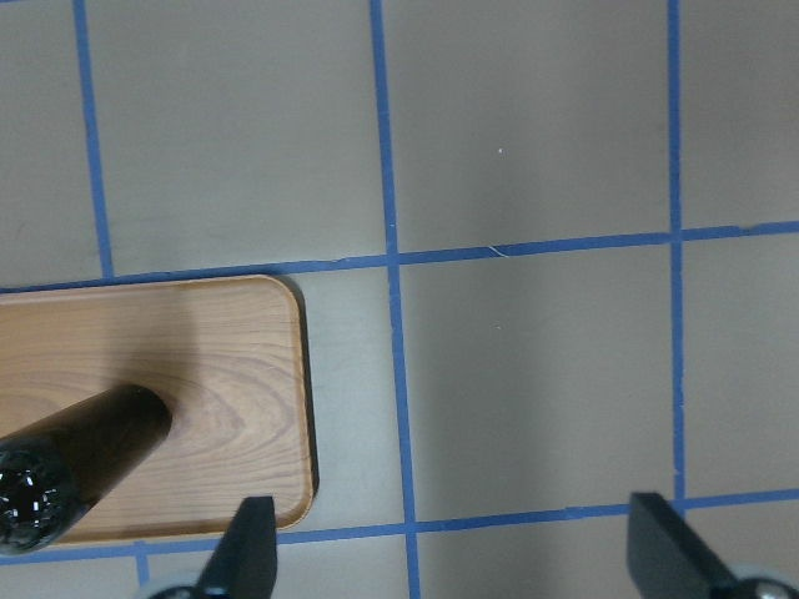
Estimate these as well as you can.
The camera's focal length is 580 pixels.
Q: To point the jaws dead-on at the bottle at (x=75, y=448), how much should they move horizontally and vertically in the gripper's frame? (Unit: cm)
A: left 21.6 cm and down 5.5 cm
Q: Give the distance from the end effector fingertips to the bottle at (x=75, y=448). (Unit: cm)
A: 29.3 cm
